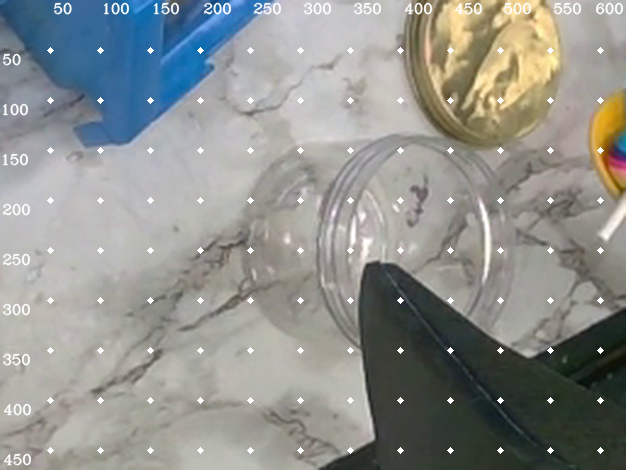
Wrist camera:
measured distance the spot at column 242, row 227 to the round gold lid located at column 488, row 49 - 14.3 cm.
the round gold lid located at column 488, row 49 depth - 42.9 cm.
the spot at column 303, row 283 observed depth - 39.2 cm.
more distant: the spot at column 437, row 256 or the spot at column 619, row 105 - The spot at column 437, row 256.
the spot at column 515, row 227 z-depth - 45.9 cm.
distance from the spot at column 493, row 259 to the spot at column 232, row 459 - 15.5 cm.
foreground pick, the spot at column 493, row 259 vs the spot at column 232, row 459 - The spot at column 232, row 459.
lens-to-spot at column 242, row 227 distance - 37.4 cm.
